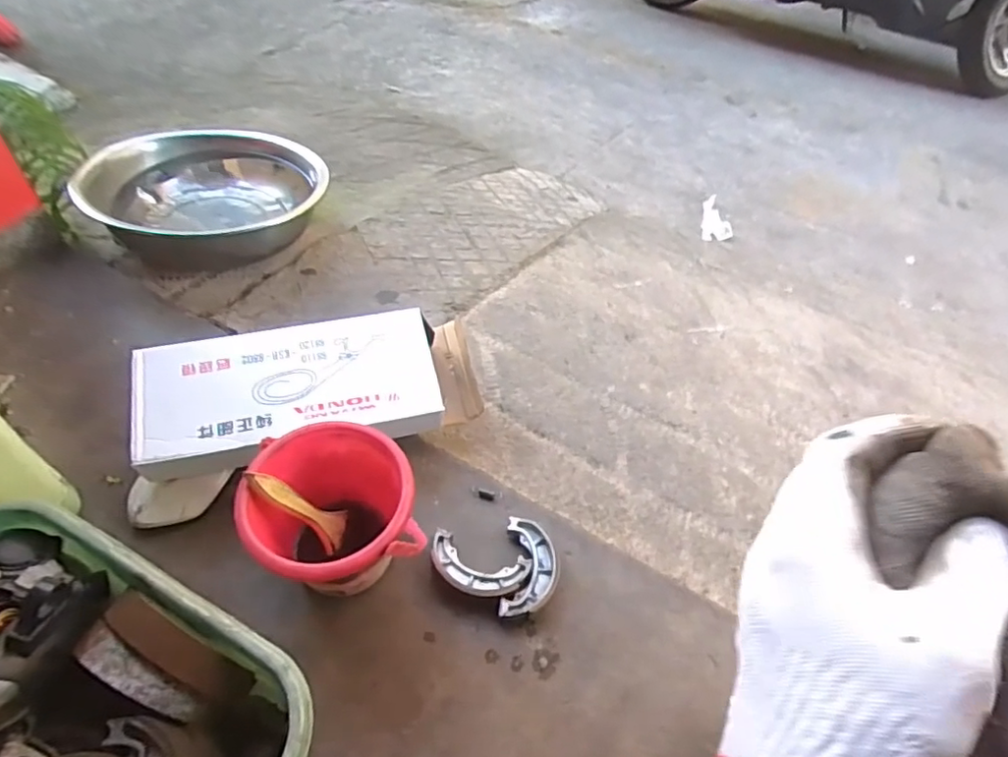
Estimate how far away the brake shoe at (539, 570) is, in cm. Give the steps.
Opposite edges: (524, 518), (513, 618)
Real span across the line of sight ≈ 10.4 cm
Span in pixels = √((524 - 513)² + (618 - 518)²) = 101 px
Focal length ≈ 590 px
Distance from the camera = focal length × real span / span in pixels = 590 × 10.4 / 101 = 60.8 cm
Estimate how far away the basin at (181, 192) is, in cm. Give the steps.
Opposite edges: (66, 189), (328, 189)
Real span across the line of sight ≈ 42.5 cm
Span in pixels = 328 - 66 = 262 px
Distance from the camera = focal length × real span / span in pixels = 590 × 42.5 / 262 = 95.7 cm
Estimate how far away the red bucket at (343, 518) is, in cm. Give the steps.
Opposite edges: (237, 533), (424, 533)
Real span across the line of sight ≈ 18.1 cm
Span in pixels = 424 - 237 = 187 px
Distance from the camera = focal length × real span / span in pixels = 590 × 18.1 / 187 = 57.1 cm
